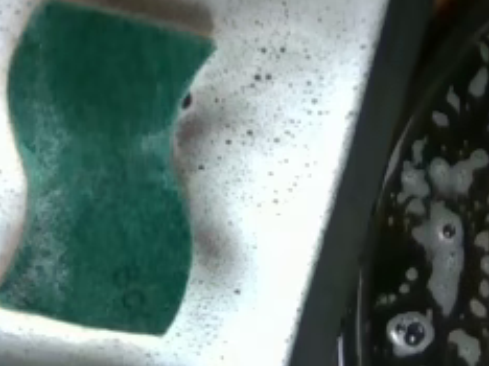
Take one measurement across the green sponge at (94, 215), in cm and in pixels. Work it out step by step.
True span ≈ 11.6 cm
Endpoints: (84, 325), (115, 15)
Apparent span = √((115 − 84)² + (325 − 15)²) = 312 px
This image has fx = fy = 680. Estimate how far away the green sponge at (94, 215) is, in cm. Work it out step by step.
Depth = focal length × true span ÷ apparent span = 680 × 11.6 ÷ 312 = 25.3 cm
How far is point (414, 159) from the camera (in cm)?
30.0
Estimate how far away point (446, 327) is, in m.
0.307
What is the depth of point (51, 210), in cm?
25.0
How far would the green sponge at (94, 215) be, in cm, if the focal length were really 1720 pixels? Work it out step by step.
Depth = focal length × true span ÷ apparent span = 1720 × 11.6 ÷ 312 = 63.9 cm
